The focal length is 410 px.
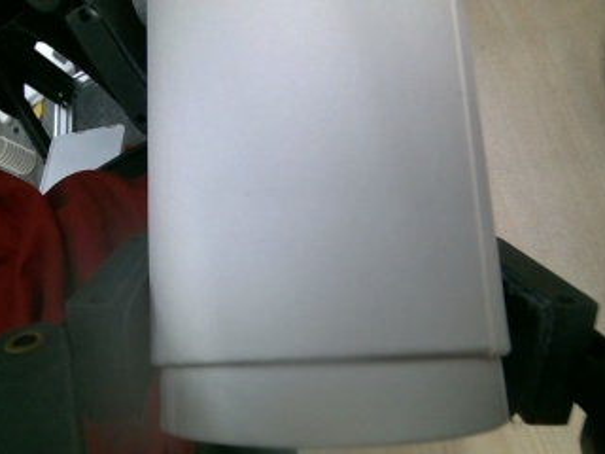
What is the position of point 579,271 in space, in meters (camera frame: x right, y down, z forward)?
(0.104, 0.017, 0.162)

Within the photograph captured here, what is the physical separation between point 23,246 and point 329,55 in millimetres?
284

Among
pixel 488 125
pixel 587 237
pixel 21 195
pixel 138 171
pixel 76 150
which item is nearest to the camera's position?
pixel 587 237

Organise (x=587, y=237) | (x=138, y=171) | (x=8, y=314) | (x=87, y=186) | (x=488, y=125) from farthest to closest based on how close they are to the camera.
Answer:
1. (x=138, y=171)
2. (x=87, y=186)
3. (x=8, y=314)
4. (x=488, y=125)
5. (x=587, y=237)

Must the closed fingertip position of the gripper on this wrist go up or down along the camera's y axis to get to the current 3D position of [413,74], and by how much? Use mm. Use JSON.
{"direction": "up", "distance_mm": 30}

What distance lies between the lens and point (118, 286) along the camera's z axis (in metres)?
0.07

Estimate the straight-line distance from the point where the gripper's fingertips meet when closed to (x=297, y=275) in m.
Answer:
0.06

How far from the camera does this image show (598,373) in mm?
67

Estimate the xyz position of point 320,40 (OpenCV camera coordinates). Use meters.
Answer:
(0.003, -0.029, 0.063)

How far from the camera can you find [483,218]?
65 millimetres

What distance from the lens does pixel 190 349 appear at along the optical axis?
0.200ft

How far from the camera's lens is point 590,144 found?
174mm

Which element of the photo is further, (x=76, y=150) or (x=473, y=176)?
(x=76, y=150)

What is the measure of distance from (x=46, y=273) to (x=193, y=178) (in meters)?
0.25

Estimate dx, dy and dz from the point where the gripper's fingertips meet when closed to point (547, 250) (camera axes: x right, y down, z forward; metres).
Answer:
(0.095, 0.003, 0.055)

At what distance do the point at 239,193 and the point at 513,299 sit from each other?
5.1 centimetres

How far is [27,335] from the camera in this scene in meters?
0.06

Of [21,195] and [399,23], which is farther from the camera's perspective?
[21,195]

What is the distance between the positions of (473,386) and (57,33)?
0.41 metres

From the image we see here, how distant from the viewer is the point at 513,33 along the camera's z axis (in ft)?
0.65

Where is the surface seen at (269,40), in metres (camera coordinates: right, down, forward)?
(-0.005, -0.029, 0.064)

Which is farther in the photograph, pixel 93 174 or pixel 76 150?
pixel 76 150

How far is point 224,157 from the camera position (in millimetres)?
62

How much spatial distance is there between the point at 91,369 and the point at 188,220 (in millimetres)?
29

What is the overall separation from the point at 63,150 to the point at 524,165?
1177 millimetres

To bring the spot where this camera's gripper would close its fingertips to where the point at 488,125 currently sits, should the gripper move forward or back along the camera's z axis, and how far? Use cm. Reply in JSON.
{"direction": "forward", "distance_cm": 7.7}

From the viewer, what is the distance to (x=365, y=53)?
63 millimetres
